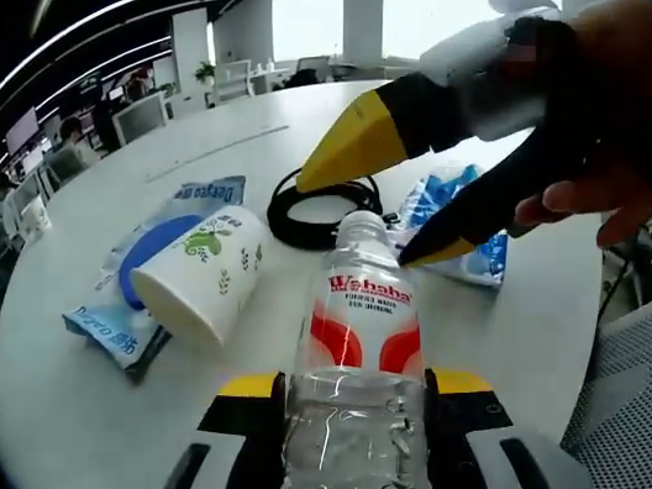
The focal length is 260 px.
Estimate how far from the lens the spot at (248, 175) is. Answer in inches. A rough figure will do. 13 inches
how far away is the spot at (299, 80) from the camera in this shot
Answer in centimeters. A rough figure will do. 231 centimeters
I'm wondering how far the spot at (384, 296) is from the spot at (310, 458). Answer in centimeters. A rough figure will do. 7 centimeters
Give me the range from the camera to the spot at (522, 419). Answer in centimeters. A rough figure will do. 9 centimeters
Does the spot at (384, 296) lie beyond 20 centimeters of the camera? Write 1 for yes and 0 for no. 0
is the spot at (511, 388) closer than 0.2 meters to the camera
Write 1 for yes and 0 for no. 1
